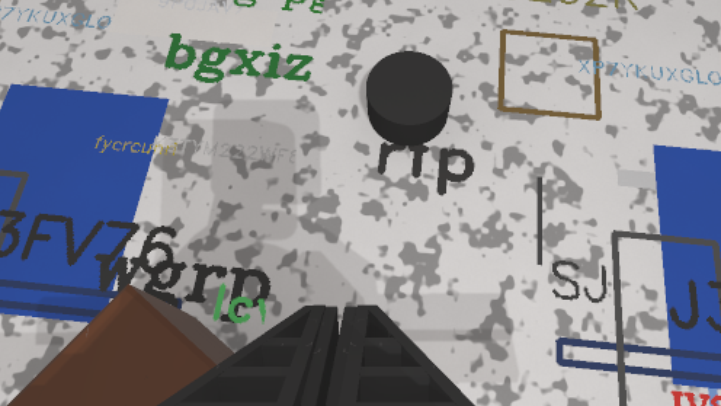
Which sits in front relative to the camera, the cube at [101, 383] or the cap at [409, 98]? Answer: cube
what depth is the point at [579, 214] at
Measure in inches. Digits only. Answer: 7.0
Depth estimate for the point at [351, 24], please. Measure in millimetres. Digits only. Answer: 210
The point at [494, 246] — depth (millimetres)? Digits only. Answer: 175
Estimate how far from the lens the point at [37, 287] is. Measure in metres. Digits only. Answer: 0.178
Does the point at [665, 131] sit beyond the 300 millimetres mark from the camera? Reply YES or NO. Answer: NO.
